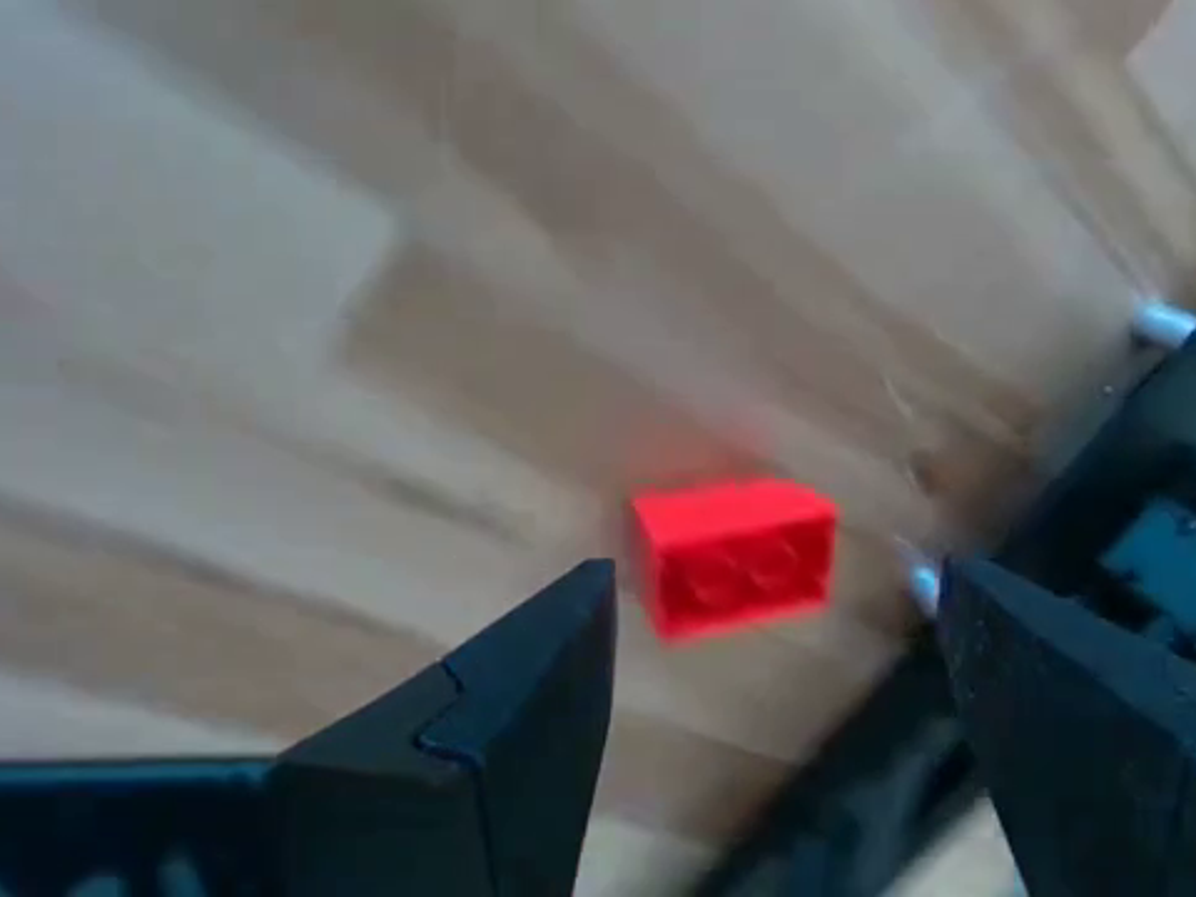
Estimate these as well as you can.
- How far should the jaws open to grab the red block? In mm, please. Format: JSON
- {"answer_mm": 50}
